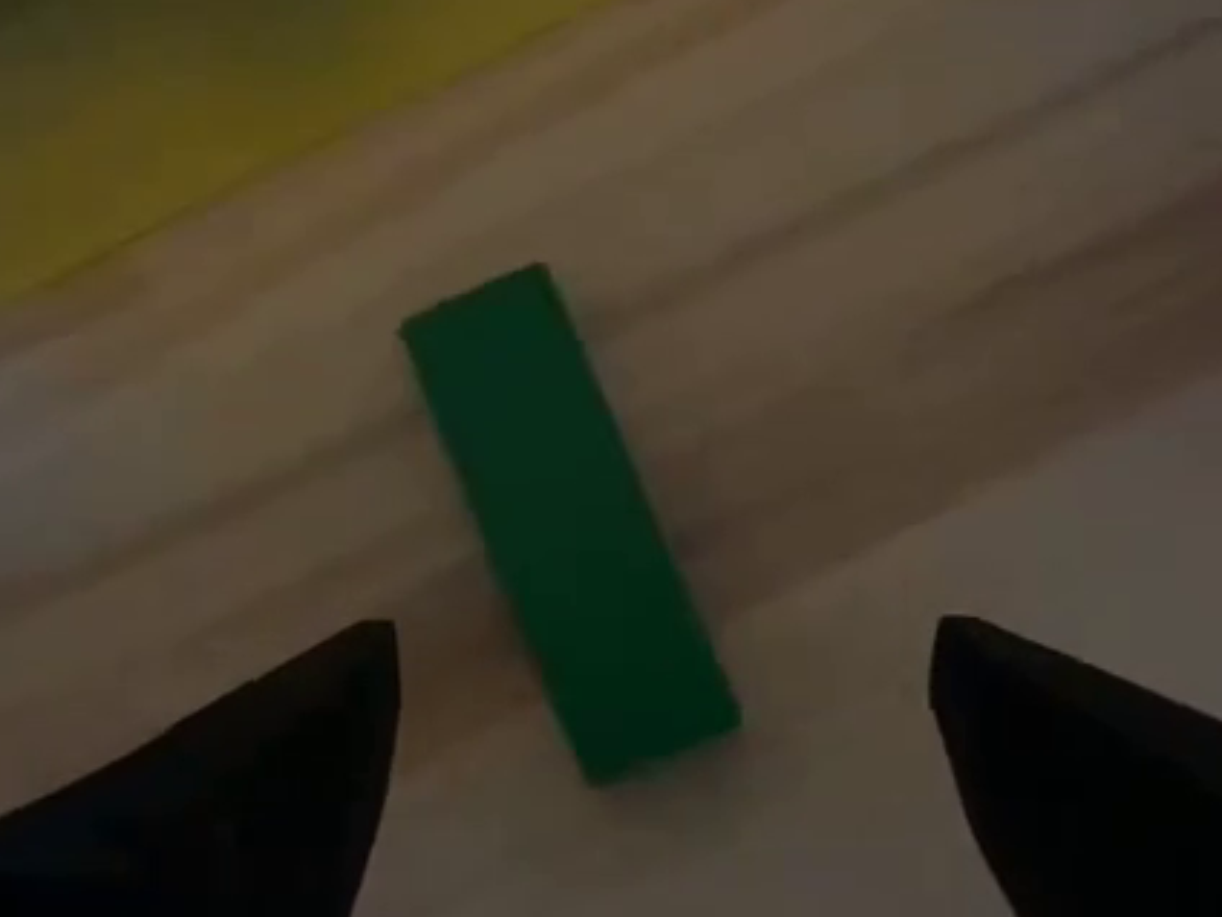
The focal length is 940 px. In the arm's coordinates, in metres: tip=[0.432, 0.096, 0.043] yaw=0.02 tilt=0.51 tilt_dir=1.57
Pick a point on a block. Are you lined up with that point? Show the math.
Block: pixel (569, 520)
Spot straight below the gripper: (650, 659)
Gap right in the image ≈ -0.013 m
Gap up in the image ≈ 0.021 m
Image right, in the arm's axes = (cos(yaw), sin(yaw)) = (cos(0.02), sin(0.02)) = (1.000, 0.020)
Image up, in the arm's axes = (-sin(yaw), cos(yaw)) = (-0.020, 1.000)
Move = gap right × image right + gap up × image up = -0.013 × (1.000, 0.020) + 0.021 × (-0.020, 1.000) = (-0.013, 0.021) m
Goal = tip + move = (0.432, 0.096) + (-0.013, 0.021) = (0.419, 0.117) m
Distance to move = √((-0.013)² + 0.021²) = 0.025 m
Lined up (within 0.02 m)? 0.025 ≥ 0.02, so no
